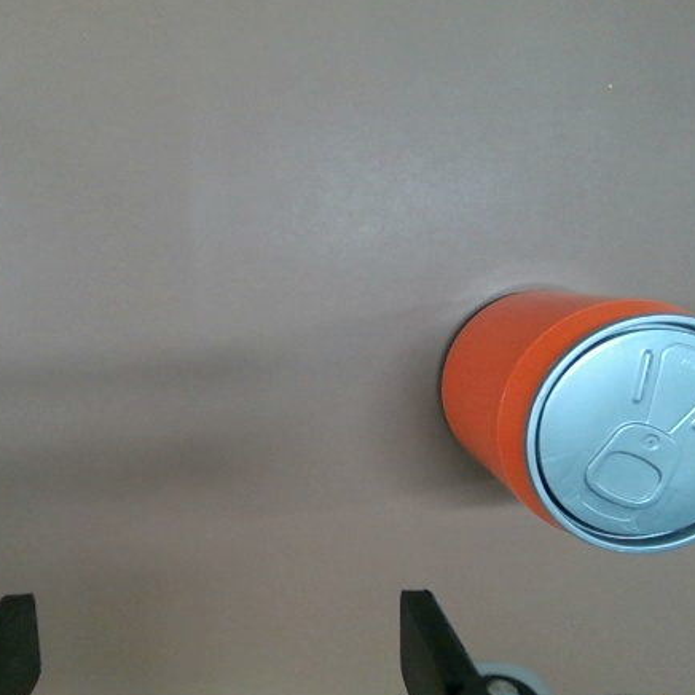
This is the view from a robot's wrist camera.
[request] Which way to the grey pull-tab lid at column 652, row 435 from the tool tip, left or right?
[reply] Right, that's it.
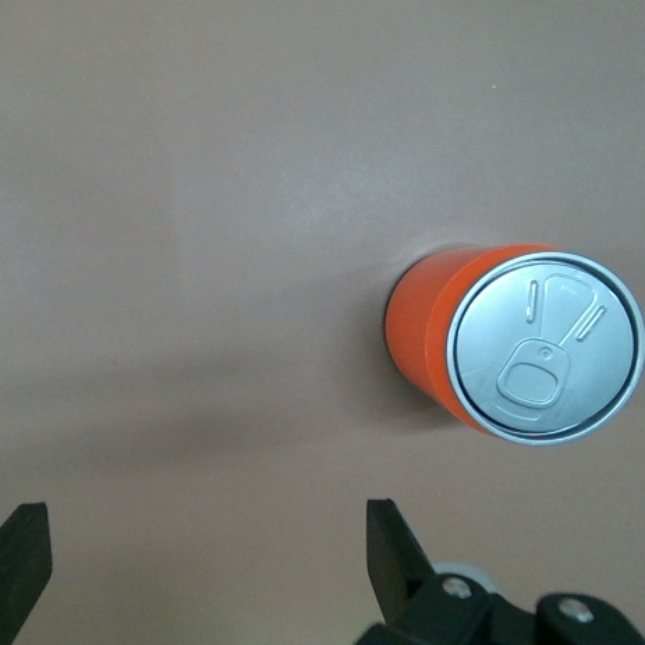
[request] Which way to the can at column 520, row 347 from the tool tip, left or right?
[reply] Right, that's it.
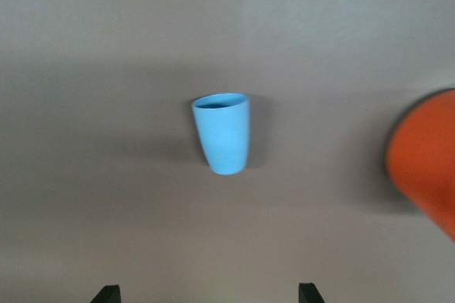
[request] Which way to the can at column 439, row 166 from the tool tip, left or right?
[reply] Right, that's it.
